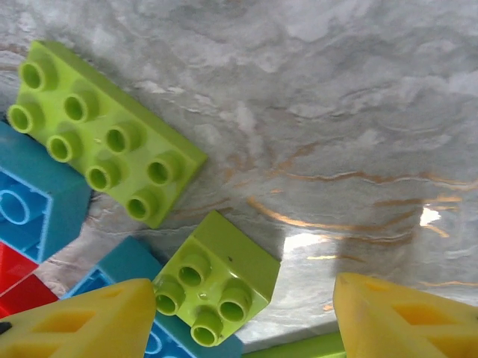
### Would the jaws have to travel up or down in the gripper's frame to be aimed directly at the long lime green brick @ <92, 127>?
Move the gripper up.

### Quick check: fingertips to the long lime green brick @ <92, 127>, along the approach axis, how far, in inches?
Approx. 1 inch.

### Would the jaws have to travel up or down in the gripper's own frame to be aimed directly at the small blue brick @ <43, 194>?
It's up.

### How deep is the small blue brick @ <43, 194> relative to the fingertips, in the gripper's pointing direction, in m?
0.01 metres more.

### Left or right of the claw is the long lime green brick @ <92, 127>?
Left for the long lime green brick @ <92, 127>.

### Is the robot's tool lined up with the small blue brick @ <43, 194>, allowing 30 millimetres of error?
no

